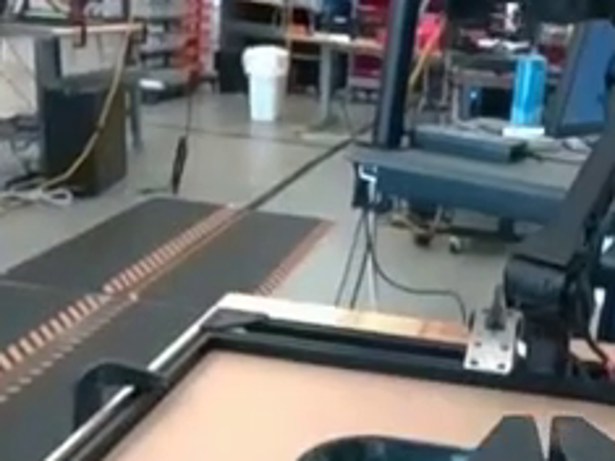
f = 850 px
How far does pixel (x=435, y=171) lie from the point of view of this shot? about 1.304m
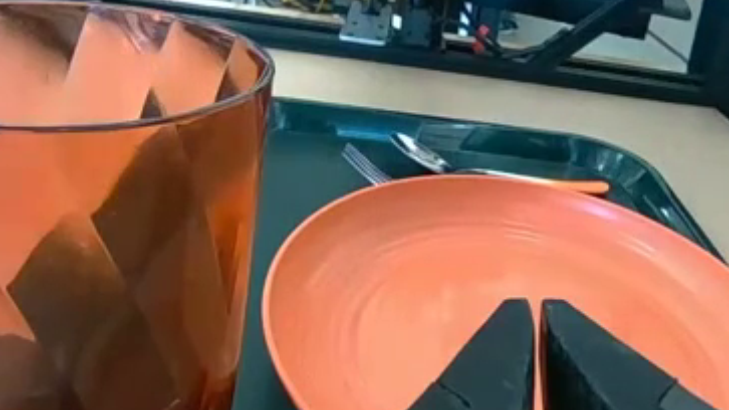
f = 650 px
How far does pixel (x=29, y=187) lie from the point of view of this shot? about 0.143m
